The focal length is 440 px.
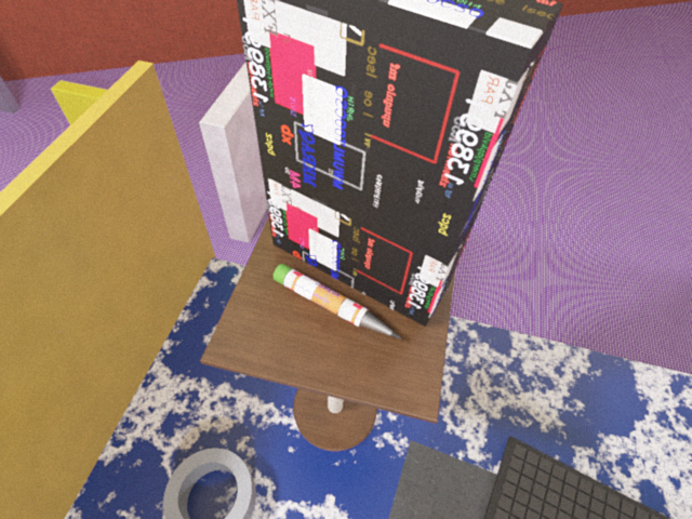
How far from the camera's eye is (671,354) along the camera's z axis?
1.493 m

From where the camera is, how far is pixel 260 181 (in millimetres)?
1668

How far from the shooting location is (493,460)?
65.9cm

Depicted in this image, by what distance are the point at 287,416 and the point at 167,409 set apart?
186 millimetres

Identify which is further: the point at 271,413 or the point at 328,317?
the point at 271,413

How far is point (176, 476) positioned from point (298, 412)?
0.186m

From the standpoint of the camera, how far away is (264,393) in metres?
0.707

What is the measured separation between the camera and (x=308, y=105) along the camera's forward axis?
310mm

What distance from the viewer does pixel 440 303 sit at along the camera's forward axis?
1.459ft

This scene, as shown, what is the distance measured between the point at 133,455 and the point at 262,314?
389 mm

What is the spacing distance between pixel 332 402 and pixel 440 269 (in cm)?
36.9

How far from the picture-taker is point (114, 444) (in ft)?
2.138

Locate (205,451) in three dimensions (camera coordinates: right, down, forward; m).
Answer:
(-0.191, 0.262, 0.606)

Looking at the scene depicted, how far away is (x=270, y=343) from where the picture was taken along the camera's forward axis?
412 mm

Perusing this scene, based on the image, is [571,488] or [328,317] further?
[571,488]

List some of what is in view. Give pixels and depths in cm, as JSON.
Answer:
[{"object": "marker", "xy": [330, 300], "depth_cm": 42.2}, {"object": "box", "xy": [386, 130], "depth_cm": 28.8}]

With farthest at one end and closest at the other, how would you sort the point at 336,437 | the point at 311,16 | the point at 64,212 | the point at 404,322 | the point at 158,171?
the point at 336,437 → the point at 158,171 → the point at 64,212 → the point at 404,322 → the point at 311,16

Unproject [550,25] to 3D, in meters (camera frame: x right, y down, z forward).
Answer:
(0.107, -0.122, 0.232)
